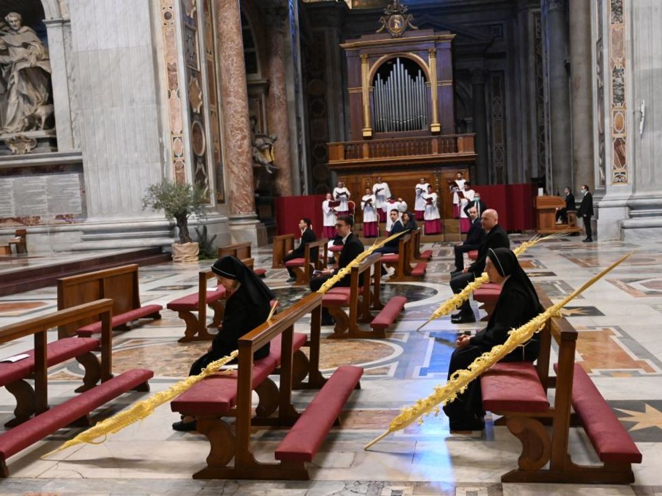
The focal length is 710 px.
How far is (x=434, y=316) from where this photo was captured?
4.79 meters

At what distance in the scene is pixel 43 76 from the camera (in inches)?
707

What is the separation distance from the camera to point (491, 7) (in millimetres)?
31539

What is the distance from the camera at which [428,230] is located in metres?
21.3

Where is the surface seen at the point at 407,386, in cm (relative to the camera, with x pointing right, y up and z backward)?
(55, -100, -511)

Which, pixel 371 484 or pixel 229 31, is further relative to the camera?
pixel 229 31

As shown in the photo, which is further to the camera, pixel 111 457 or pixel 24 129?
pixel 24 129

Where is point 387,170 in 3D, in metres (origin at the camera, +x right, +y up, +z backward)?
(1.82, 2.50, -22.85)

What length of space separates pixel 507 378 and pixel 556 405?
17.0 inches

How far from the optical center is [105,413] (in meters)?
4.86

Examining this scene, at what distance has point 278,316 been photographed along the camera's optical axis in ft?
13.6

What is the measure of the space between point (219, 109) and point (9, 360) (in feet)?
48.5

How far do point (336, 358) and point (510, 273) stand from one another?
2.54 m

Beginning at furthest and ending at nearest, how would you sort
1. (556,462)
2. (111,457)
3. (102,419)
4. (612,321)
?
(612,321) → (102,419) → (111,457) → (556,462)

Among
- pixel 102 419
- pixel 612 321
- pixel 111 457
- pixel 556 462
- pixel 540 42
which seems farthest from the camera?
pixel 540 42

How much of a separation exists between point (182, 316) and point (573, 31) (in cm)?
1739

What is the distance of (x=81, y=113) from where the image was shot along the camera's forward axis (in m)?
16.5

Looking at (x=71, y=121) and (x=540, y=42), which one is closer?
(x=71, y=121)

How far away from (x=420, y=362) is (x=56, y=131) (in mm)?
14474

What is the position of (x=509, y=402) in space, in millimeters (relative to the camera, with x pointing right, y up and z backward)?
(839, -727, -3326)

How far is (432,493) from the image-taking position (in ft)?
10.8

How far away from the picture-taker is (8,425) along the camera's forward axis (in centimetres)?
470

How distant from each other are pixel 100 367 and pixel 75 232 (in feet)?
41.7
